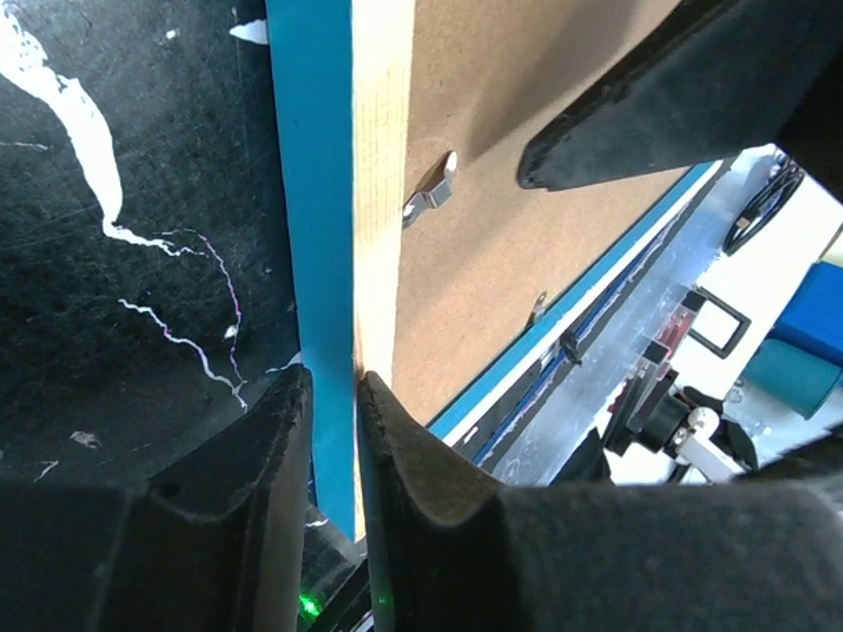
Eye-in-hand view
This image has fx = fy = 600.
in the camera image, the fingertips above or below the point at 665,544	above
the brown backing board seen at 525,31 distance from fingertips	10 centimeters
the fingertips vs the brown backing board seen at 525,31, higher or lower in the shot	lower
